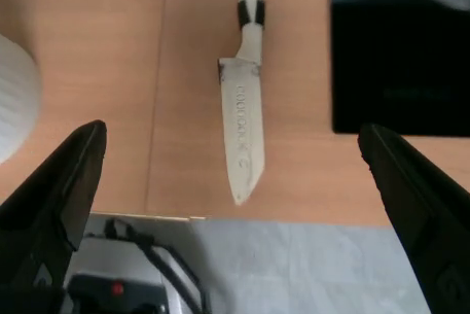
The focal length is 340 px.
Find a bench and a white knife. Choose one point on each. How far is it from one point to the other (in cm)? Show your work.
Bench: pixel (99, 15), depth: about 41.3 cm
White knife: pixel (245, 108), depth: about 35.7 cm
Offset across the image: about 21.2 cm
Depth offset = 41.3 - 35.7 = 5.6 cm
Straight-line distance = sqrt(offset across the image^2 + depth offset^2) = sqrt(21.2^2 + 5.6^2) = 21.9 cm
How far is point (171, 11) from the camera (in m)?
0.406
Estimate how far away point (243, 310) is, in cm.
103.4
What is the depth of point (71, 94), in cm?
39.3
